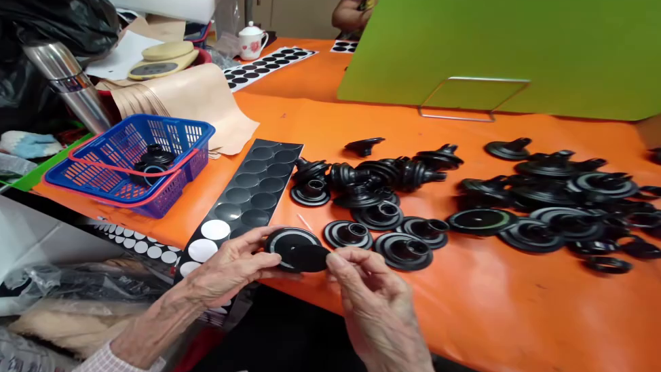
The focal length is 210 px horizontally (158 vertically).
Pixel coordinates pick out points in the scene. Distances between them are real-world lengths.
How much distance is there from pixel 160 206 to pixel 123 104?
27.2cm

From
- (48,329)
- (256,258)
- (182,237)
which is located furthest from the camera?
(48,329)

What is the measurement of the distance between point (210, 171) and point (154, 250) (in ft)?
1.222

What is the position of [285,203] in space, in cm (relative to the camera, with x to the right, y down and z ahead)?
(-6.7, 3.8, 36.2)

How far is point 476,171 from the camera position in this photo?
22.49 inches

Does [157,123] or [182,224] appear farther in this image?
[157,123]

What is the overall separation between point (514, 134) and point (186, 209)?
68.7cm

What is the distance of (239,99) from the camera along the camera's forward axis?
22.75 inches

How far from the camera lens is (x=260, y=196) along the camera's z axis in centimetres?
35.7

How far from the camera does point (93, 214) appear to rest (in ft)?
0.773

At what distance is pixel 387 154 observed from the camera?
20.93 inches

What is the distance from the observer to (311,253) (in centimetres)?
25.4

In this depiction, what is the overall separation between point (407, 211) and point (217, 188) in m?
0.315

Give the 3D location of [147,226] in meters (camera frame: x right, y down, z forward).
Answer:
(-0.269, 0.081, 0.250)

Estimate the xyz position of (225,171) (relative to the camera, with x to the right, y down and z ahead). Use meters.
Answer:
(-0.187, -0.042, 0.376)

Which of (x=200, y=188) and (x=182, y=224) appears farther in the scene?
(x=200, y=188)

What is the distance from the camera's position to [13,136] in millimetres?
199

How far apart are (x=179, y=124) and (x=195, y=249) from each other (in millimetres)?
287

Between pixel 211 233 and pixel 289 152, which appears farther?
pixel 289 152

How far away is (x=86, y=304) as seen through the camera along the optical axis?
0.347 metres

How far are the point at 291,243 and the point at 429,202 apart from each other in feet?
0.939

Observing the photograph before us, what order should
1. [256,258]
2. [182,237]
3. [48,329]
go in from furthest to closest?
[48,329] → [182,237] → [256,258]

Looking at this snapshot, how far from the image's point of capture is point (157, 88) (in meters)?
0.321
